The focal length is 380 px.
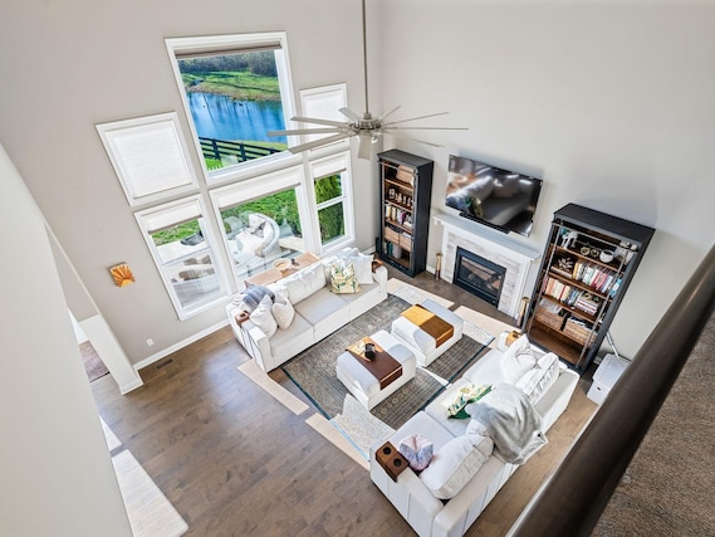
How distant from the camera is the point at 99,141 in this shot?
4.24 metres

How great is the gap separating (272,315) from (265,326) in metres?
0.20

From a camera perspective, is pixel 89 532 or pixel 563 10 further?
pixel 563 10

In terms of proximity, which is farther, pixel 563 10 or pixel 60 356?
pixel 563 10

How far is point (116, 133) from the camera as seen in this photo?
14.2 ft

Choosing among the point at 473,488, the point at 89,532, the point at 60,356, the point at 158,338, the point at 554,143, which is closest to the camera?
the point at 89,532

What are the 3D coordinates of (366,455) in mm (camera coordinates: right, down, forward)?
(109, 2170, 4424)

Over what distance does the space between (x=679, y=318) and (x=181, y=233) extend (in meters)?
5.59

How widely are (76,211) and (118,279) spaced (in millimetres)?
935

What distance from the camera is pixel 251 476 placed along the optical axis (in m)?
4.32

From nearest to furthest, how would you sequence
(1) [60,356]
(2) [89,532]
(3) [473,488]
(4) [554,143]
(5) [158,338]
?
(2) [89,532] → (1) [60,356] → (3) [473,488] → (4) [554,143] → (5) [158,338]

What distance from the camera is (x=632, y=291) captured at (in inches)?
177

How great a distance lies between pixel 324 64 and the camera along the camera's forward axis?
18.1ft

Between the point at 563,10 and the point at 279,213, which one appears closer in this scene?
the point at 563,10

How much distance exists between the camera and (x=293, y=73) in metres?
5.28

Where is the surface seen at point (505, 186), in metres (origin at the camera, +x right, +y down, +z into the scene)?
(2.02, -1.11, 5.13)

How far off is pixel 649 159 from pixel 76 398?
527 cm

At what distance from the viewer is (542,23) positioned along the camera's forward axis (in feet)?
13.7

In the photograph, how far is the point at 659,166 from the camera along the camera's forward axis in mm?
3854

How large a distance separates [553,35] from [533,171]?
1.51m

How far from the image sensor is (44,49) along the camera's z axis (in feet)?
12.0

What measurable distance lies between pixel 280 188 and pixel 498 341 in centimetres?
400

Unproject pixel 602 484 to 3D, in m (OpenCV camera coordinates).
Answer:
(0.24, 0.21, 0.36)
